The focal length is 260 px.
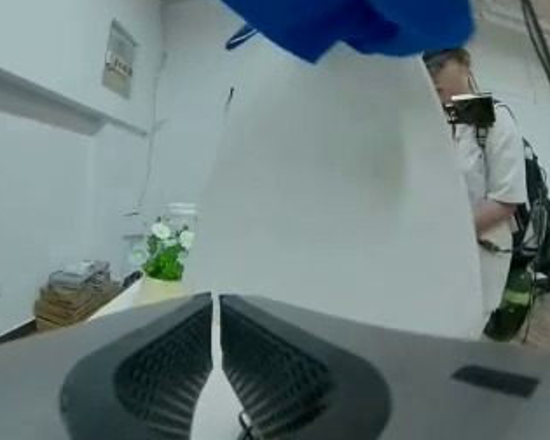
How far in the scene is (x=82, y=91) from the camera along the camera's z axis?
1.257 meters

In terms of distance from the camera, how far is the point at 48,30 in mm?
835

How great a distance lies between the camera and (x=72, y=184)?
1.488 metres

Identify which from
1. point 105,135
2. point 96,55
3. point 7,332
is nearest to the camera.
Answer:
point 7,332

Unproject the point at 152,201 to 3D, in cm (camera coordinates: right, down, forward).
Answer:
(-119.4, -15.1, 241.4)

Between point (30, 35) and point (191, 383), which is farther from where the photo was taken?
point (30, 35)

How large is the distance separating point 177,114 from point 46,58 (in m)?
1.473

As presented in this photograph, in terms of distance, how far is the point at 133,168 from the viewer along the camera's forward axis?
2.159 metres

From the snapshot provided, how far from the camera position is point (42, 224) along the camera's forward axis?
4.129 ft

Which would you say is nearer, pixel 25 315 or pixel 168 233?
pixel 168 233

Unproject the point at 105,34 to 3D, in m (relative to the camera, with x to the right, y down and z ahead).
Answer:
(-1.185, -1.316, 1.323)

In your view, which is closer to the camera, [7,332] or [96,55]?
[7,332]

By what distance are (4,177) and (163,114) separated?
1680 millimetres

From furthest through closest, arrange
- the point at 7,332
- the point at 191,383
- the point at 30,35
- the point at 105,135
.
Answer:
the point at 105,135, the point at 7,332, the point at 30,35, the point at 191,383

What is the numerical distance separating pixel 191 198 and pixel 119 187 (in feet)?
2.261

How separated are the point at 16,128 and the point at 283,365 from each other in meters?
1.690

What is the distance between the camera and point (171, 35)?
2.194m

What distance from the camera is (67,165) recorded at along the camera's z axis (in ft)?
4.595

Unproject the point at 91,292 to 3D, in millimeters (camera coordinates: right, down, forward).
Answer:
(-1131, 519, 1445)

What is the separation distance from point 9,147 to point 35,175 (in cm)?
25.6

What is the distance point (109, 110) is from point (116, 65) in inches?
15.59

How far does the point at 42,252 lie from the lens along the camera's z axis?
128.4cm

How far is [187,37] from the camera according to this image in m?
2.207
